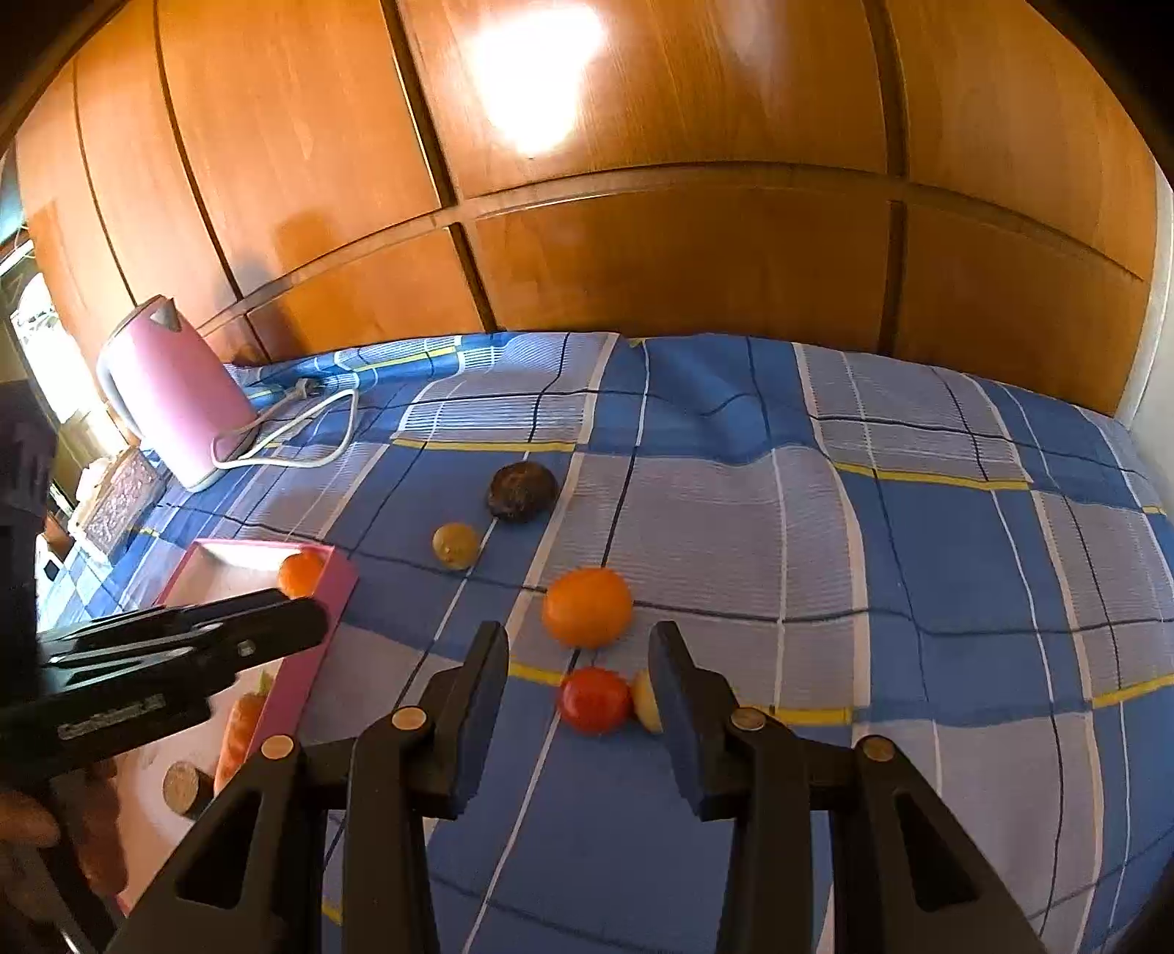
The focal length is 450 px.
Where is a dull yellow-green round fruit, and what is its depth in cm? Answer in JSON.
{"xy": [456, 545], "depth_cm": 24.9}
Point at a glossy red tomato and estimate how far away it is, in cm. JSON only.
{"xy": [595, 699], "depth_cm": 17.2}
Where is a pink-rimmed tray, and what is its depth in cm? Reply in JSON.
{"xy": [307, 667], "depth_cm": 21.2}
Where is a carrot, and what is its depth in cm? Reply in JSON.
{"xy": [243, 726], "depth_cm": 16.6}
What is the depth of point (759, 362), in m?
0.316
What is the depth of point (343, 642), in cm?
23.4
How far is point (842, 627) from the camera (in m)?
0.177
